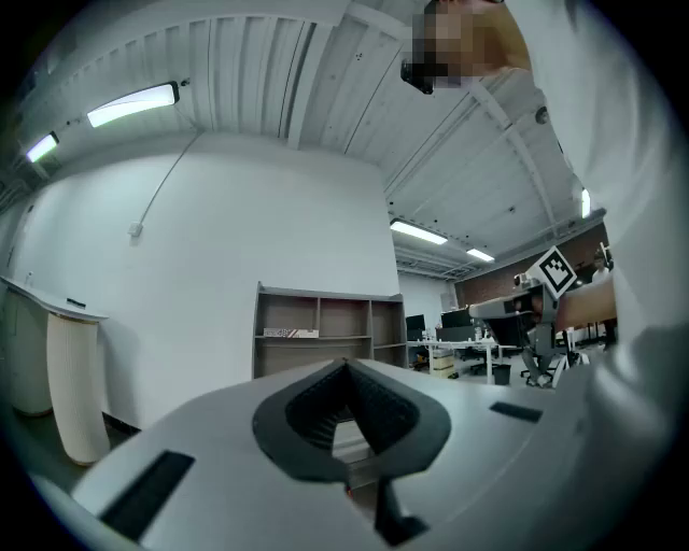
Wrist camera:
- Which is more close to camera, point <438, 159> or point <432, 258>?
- point <438, 159>
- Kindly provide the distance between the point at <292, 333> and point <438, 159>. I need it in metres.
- 2.534 m
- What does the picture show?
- A fisheye view past a dark gripper in a white-walled office, with a grey shelf unit, desks and a person in white close by on the right.
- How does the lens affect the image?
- Strong fisheye distortion, dark corners
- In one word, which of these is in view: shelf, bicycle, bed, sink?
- Shelf
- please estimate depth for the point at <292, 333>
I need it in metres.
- 0.720 m
